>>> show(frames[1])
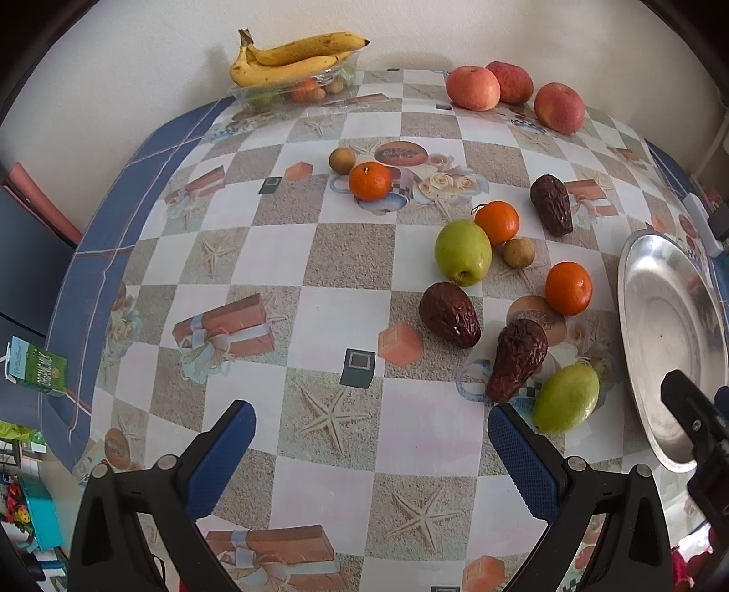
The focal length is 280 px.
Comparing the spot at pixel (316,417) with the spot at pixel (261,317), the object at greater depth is the spot at pixel (261,317).
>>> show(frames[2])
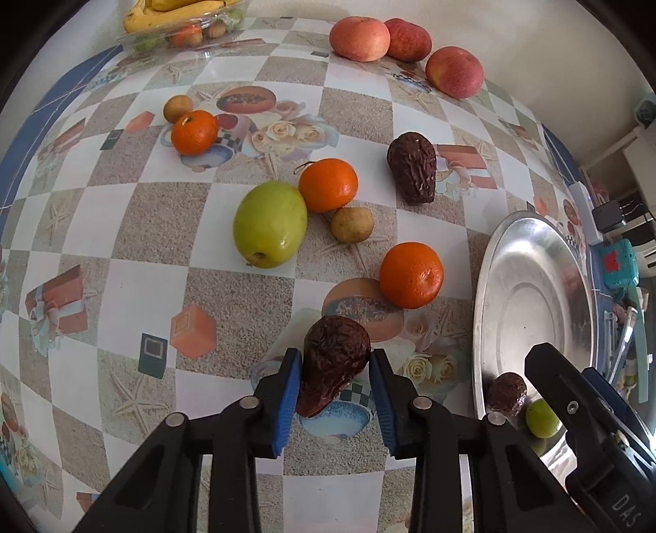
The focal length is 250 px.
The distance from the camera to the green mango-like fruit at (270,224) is 117 mm.
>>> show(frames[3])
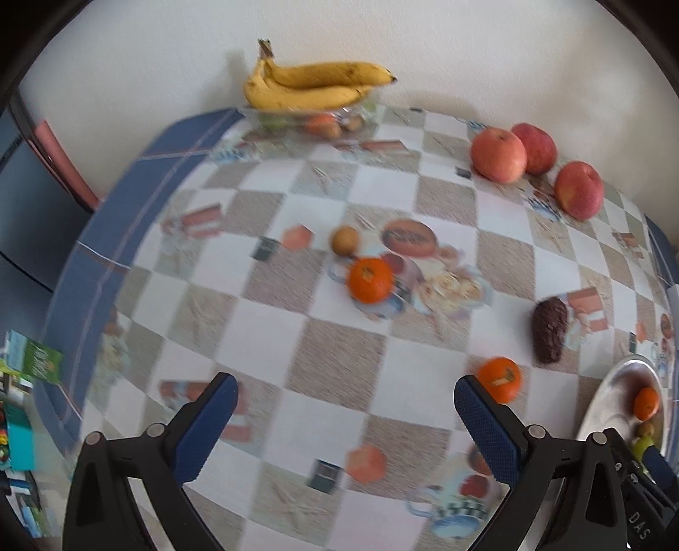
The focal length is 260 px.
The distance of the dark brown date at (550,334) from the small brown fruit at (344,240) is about 194 mm.
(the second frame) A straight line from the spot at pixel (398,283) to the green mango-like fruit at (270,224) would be 75 mm long.
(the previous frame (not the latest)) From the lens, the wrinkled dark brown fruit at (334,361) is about 117 mm away.
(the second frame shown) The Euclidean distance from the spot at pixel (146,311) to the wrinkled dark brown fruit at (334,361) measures 120 mm.
